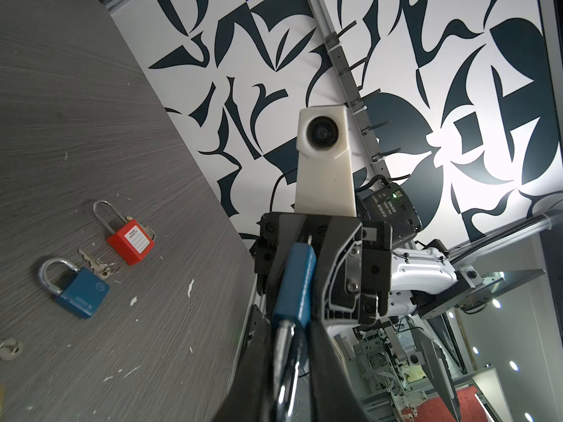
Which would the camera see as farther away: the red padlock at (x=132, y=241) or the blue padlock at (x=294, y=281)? The red padlock
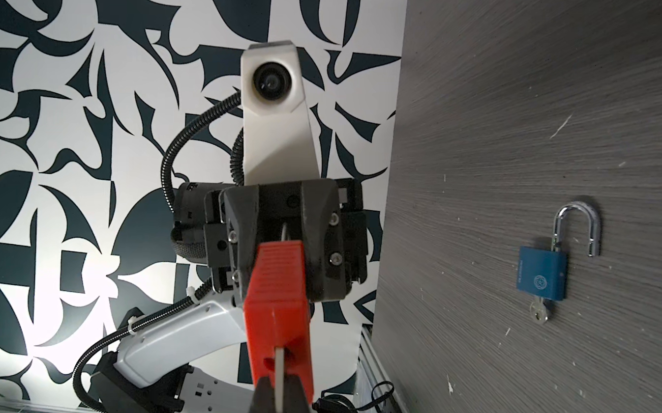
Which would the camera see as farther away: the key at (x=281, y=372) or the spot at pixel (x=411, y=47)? The spot at pixel (x=411, y=47)
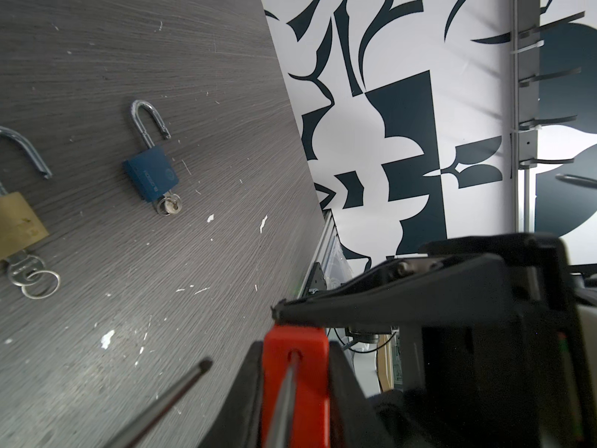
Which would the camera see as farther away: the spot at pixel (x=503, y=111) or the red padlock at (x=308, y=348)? The spot at pixel (x=503, y=111)
